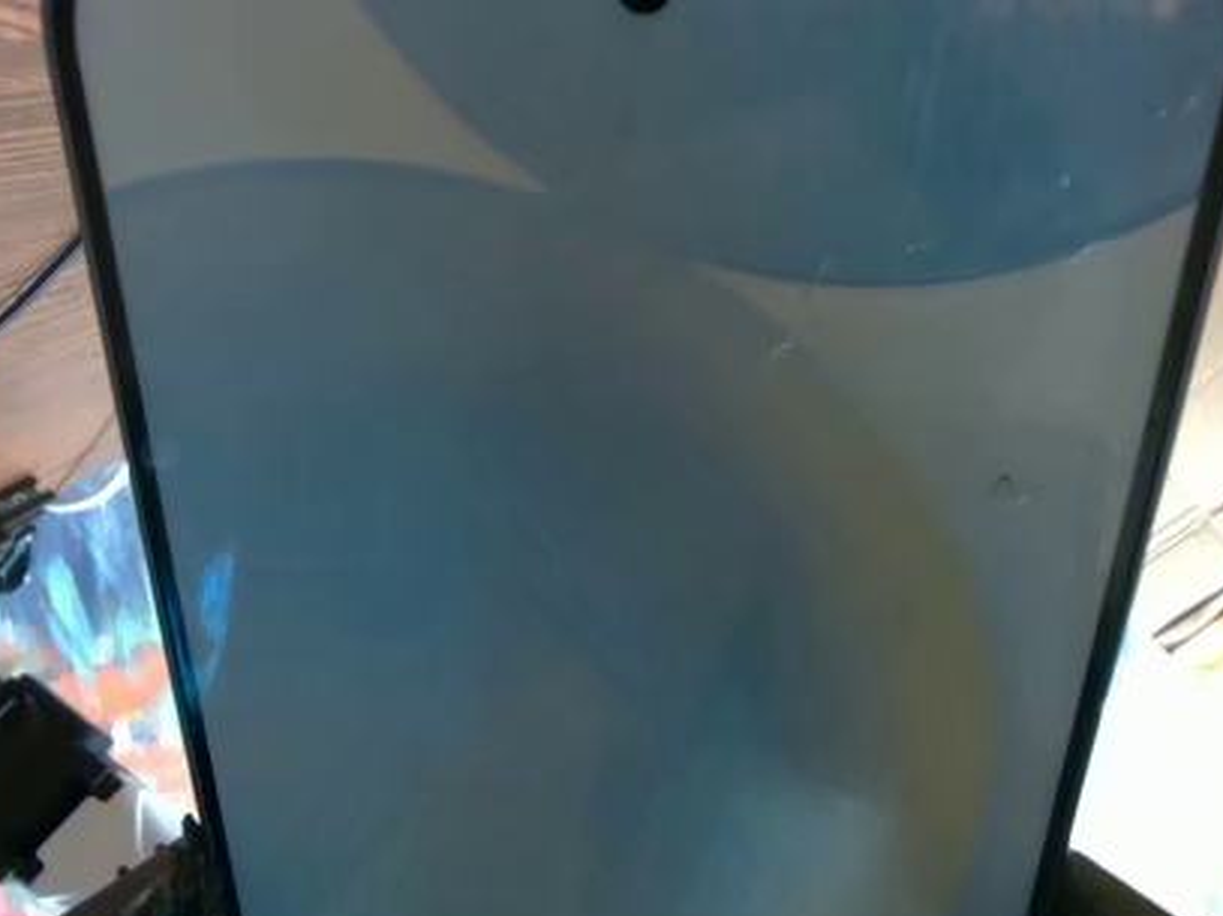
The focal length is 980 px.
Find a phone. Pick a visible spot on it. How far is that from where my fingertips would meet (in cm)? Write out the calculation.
Where the fingertips would meet: at (630, 888), depth ~ 9.5 cm
Phone: at (653, 310), depth ~ 6.8 cm
Ahead = object depth - fingertip depth = 6.8 - 9.5 = -2.7 cm
Right of the fingertips ~ 0.2 cm
Down from the fingertips ~ -5.0 cm
Distance = sqrt(ahead**2 + right**2 + down**2) = sqrt((-2.7)**2 + 0.2**2 + (-5.0)**2) = 5.7 cm
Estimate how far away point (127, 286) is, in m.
0.068
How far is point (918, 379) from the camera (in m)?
0.068
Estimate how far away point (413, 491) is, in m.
0.073
